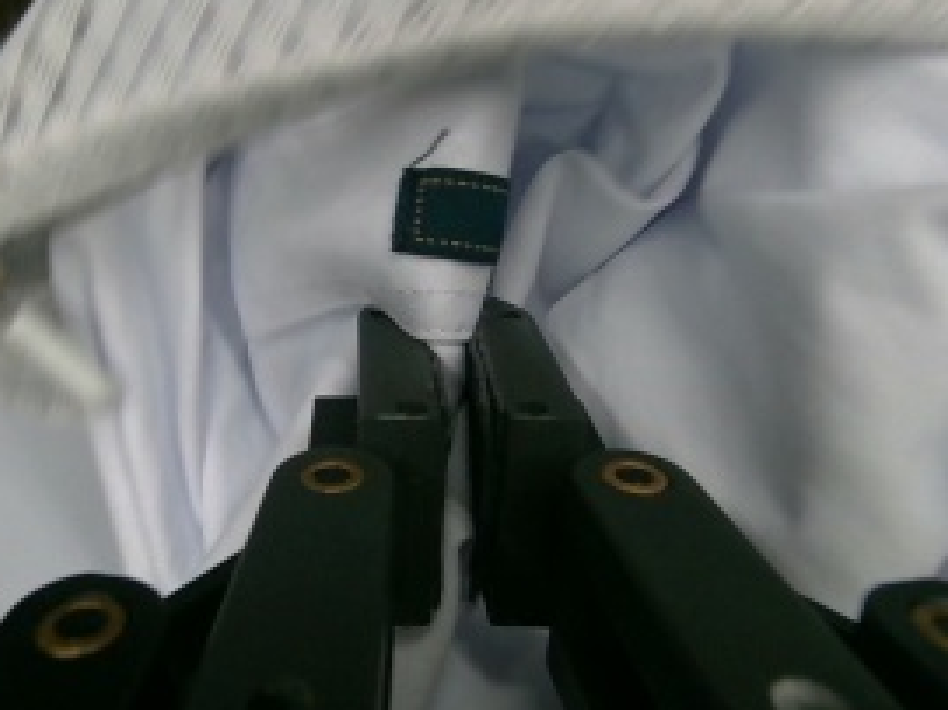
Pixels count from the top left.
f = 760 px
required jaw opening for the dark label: 1.3 cm
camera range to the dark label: 9.3 cm
